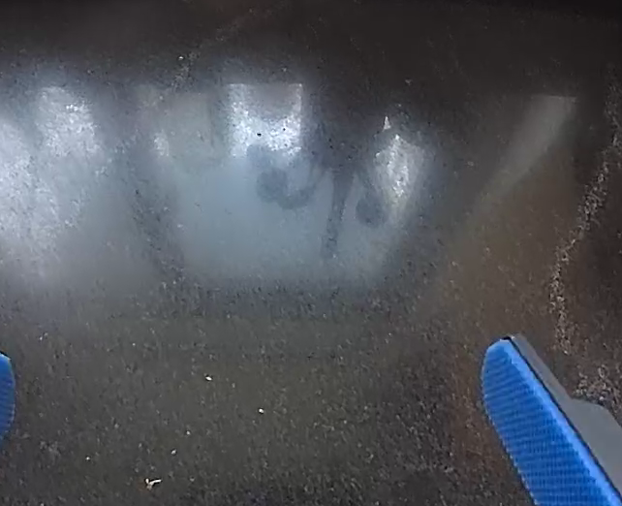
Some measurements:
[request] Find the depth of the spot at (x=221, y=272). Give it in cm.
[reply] 29.7 centimetres
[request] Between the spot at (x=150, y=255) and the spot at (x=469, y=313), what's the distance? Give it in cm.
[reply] 16.6 centimetres
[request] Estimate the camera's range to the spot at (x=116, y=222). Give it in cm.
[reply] 30.5 centimetres
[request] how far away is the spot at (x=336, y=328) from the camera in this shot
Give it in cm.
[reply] 28.8 centimetres
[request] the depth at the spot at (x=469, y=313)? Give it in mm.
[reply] 295 millimetres
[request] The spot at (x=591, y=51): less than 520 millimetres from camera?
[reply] yes
